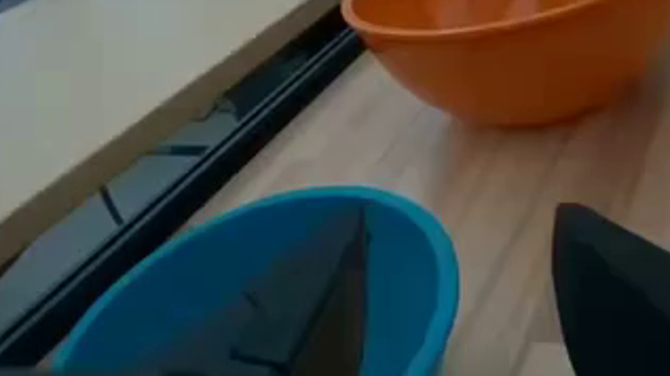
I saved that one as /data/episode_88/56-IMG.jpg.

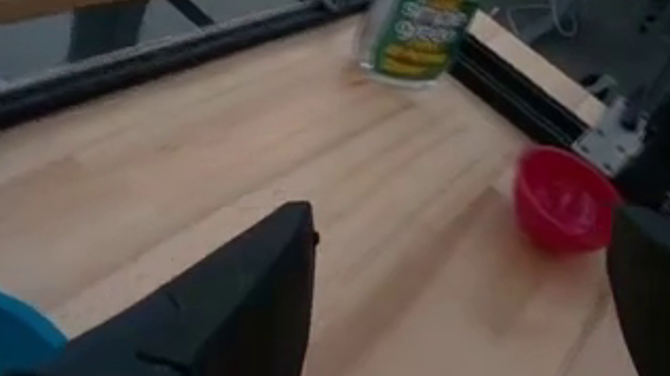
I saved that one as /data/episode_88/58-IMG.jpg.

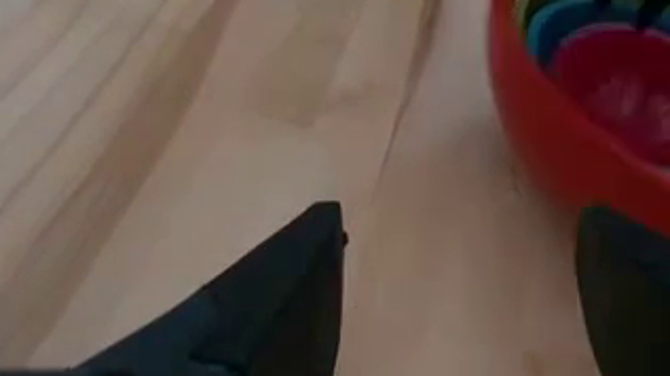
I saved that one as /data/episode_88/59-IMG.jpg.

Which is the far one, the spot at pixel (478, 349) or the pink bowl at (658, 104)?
pink bowl at (658, 104)

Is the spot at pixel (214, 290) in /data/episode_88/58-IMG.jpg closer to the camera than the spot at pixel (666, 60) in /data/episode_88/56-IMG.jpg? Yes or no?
Yes.

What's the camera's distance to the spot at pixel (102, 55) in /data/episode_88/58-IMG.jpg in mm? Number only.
548

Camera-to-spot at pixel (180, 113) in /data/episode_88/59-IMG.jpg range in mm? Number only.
389

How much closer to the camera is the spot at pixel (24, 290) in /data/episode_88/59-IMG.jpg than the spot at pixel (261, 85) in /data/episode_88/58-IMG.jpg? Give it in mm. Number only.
307

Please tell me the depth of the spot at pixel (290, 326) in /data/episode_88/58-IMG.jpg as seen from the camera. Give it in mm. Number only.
91

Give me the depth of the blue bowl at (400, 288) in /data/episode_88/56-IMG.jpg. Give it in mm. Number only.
279

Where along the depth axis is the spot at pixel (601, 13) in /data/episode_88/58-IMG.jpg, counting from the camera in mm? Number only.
3329

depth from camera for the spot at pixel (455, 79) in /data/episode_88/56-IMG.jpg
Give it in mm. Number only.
369

